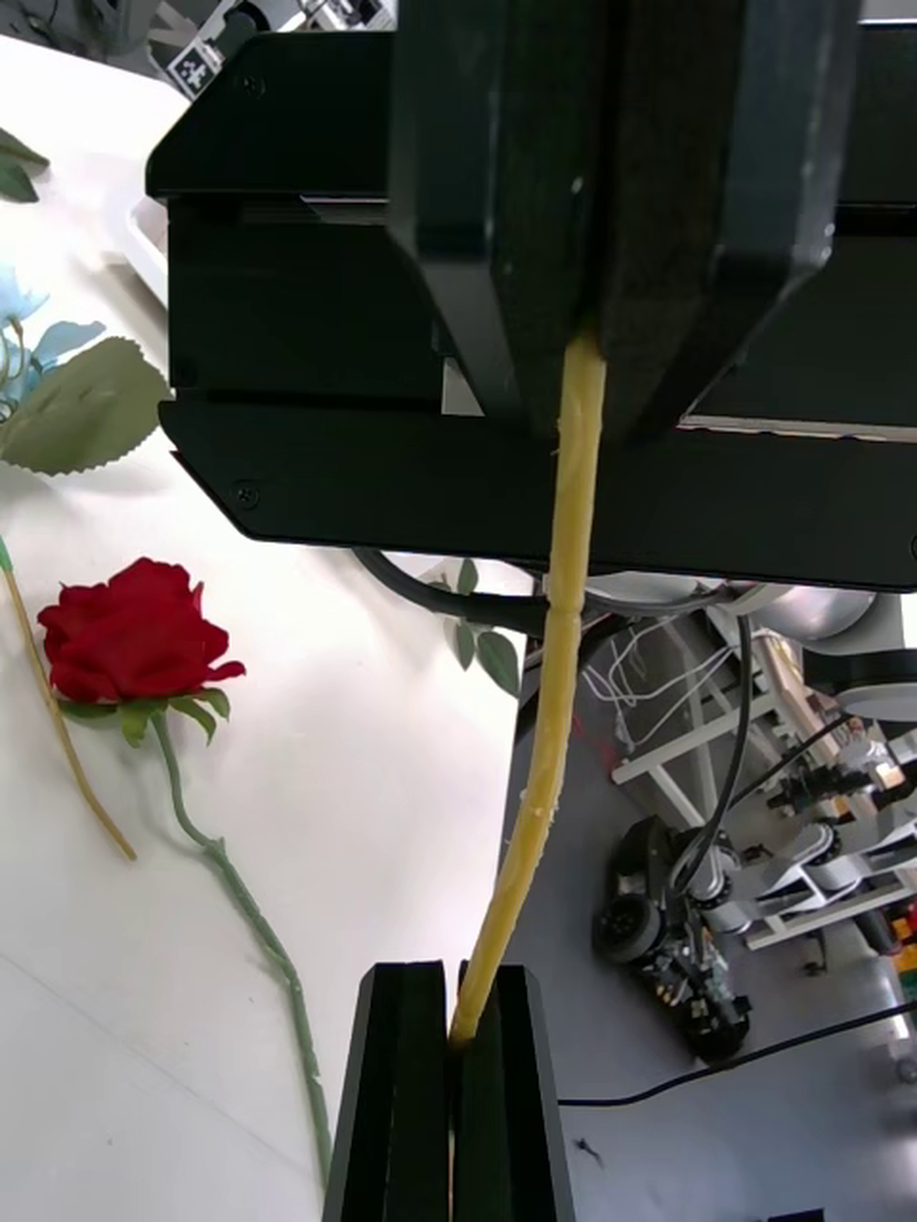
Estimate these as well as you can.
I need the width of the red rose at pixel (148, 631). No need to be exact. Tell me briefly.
The red rose at pixel (148, 631): about 67 mm.
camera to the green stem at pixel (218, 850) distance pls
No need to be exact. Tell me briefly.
Close to 364 mm.
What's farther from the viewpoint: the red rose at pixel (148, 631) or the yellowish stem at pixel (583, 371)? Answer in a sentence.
The red rose sits farther back.
